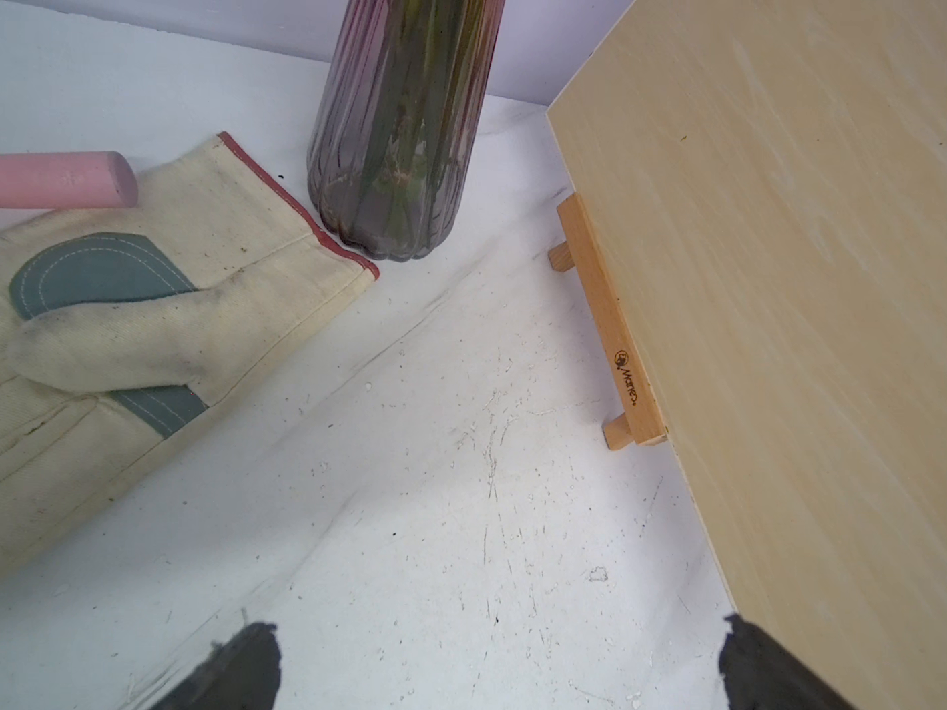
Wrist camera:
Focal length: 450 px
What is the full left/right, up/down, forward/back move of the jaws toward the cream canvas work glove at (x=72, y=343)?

Go 20.3 centimeters left, 1.4 centimeters up and 13.3 centimeters forward.

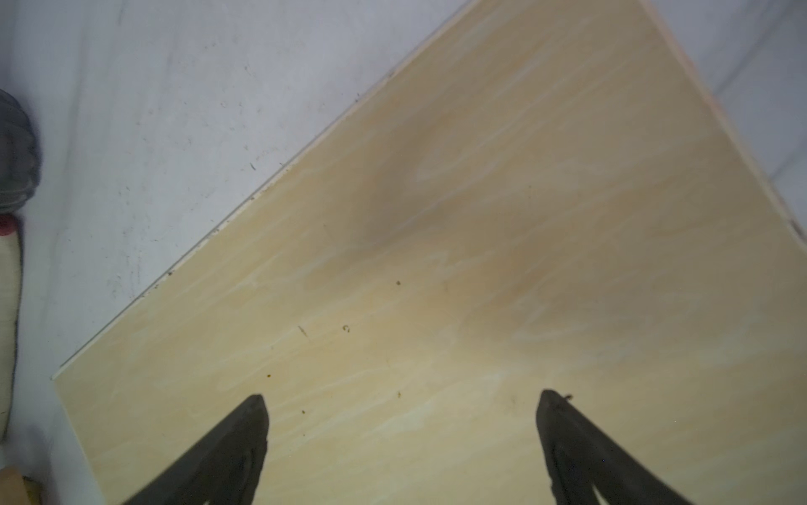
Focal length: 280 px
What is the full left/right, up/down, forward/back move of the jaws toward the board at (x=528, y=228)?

Go 5.8 centimeters right, 3.7 centimeters up and 5.6 centimeters forward.

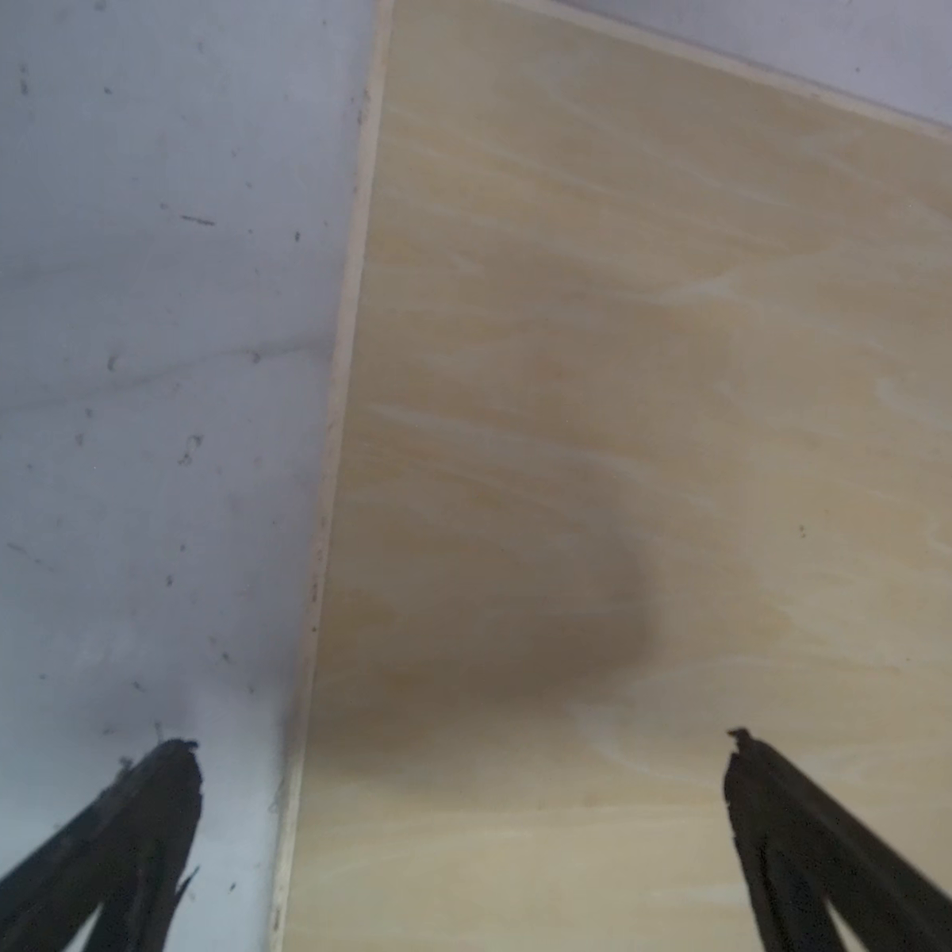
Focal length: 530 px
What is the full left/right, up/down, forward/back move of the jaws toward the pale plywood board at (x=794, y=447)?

Go 7.4 centimeters right, 3.7 centimeters up and 5.0 centimeters forward.

